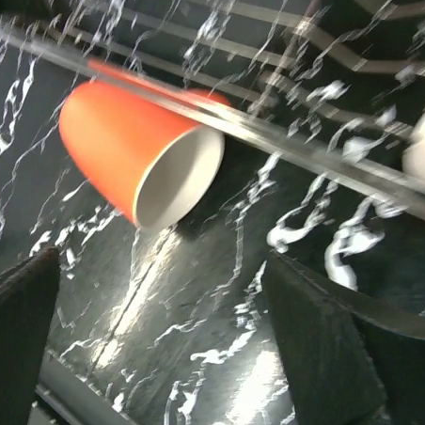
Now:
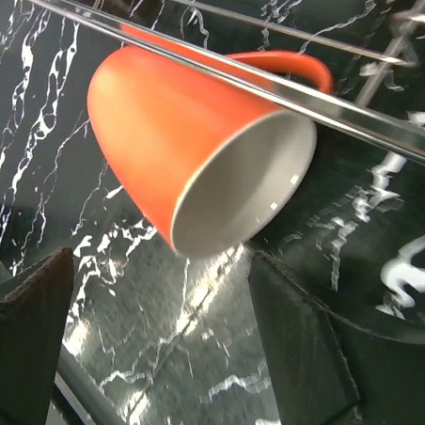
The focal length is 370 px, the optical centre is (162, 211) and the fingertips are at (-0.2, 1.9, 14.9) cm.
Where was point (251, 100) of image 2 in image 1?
[184, 121]
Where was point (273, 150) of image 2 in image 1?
[196, 155]
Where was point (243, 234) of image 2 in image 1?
[176, 216]
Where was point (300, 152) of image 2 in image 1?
[214, 156]
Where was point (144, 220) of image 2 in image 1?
[98, 214]
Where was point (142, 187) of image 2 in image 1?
[112, 178]
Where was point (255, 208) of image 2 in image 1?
[184, 196]
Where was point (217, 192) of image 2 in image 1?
[161, 182]
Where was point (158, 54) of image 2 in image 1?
[116, 86]
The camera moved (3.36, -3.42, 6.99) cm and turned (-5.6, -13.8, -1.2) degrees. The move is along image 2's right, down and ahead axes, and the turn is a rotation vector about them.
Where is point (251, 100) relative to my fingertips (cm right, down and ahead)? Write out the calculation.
Same point in image 1: (184, 121)
Lens distortion: small
Without the rotation = (184, 121) rotated by (5.6, 13.8, 1.2) degrees = (281, 78)
Parallax in x = 281 - 251 = 30 px
Pixels from centre = 281 - 162 = 119 px
Depth = (focal length * move right - pixels from centre * move ahead) / parallax = (370 * 3.36 - 119 * 6.99) / 30 = (1243.2 - 831.81) / 30 = 411.39 / 30 = 13.7 cm
Right of the camera = (x - centre x) * depth / focal length = (251 - 162) * 13.7 / 370 = 3.3 cm
Down from the camera = (y - centre y) * depth / focal length = (100 - 211) * 13.7 / 370 = -4.1 cm
From the fingertips = (right, down, depth) - fingertips = (3.3, -4.1, 13.7) - (-0.2, 1.9, 14.9) = (3.5, -6.0, -1.2) cm
Between the fingers? no
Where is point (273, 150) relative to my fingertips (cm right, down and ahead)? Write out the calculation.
Same point in image 1: (196, 155)
Lens distortion: small
Without the rotation = (196, 155) rotated by (5.6, 13.8, 1.2) degrees = (293, 115)
Parallax in y = 115 - 150 = -35 px
Pixels from centre = 115 - 211 = -96 px
Depth = (focal length * move down - pixels from centre * move ahead) / parallax = (370 * (-3.42) - (-96) * 6.99) / (-35) = (-1265.4 - (-671.04)) / (-35) = -594.36 / (-35) = 17.0 cm
Right of the camera = (x - centre x) * depth / focal length = (273 - 162) * 17.0 / 370 = 5.1 cm
Down from the camera = (y - centre y) * depth / focal length = (150 - 211) * 17.0 / 370 = -2.8 cm
From the fingertips = (right, down, depth) - fingertips = (5.1, -2.8, 17.0) - (-0.2, 1.9, 14.9) = (5.3, -4.7, 2.1) cm
Between the fingers? no
